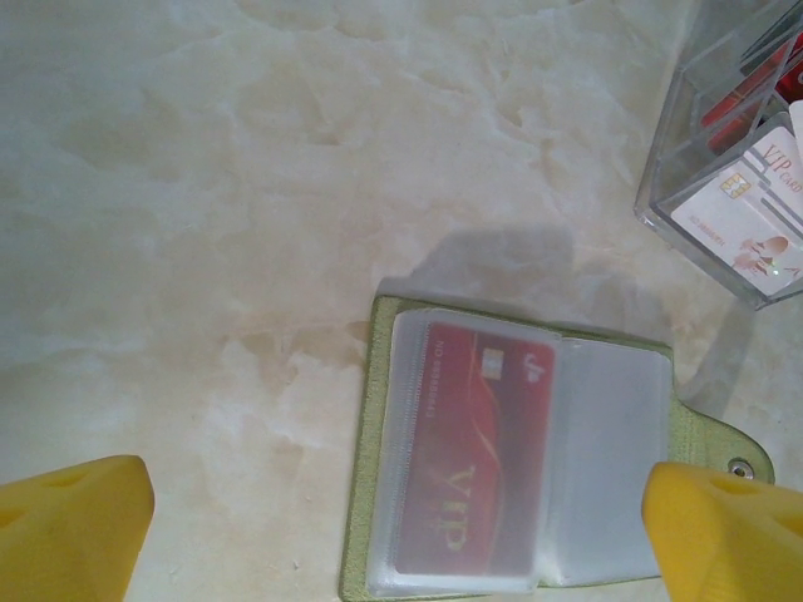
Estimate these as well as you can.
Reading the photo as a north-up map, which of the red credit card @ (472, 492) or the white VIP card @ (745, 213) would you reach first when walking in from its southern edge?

the red credit card

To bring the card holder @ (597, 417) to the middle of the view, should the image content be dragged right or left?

left

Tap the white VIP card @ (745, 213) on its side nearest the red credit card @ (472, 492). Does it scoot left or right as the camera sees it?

right

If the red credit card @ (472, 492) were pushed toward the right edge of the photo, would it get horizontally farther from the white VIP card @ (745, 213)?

no

